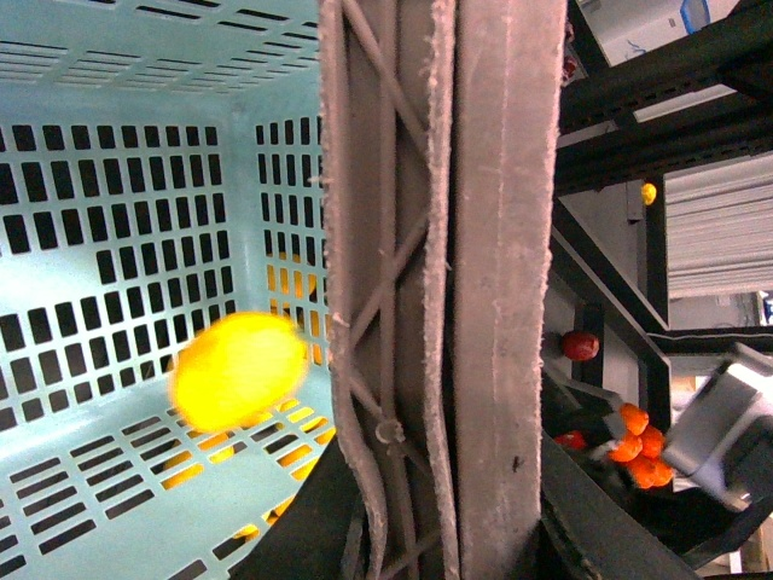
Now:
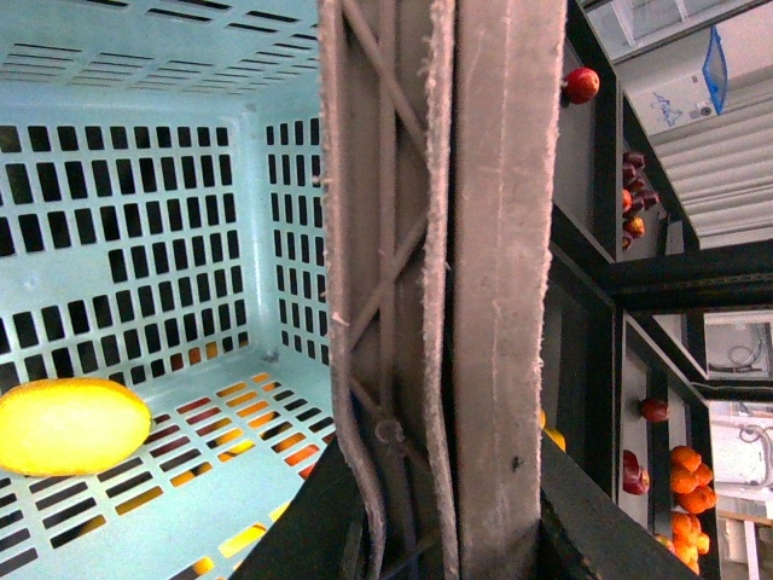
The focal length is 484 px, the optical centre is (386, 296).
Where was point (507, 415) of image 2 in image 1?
on the gripper
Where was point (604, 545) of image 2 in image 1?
on the gripper
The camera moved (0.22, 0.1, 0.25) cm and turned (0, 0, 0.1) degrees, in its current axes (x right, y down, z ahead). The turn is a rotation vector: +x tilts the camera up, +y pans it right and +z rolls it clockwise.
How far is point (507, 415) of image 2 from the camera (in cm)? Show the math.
In image 1: it moves with the camera, so can't triangulate
Estimated depth ≈ 6.7 cm
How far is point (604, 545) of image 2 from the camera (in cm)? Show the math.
In image 1: it moves with the camera, so can't triangulate
Estimated depth ≈ 6.3 cm
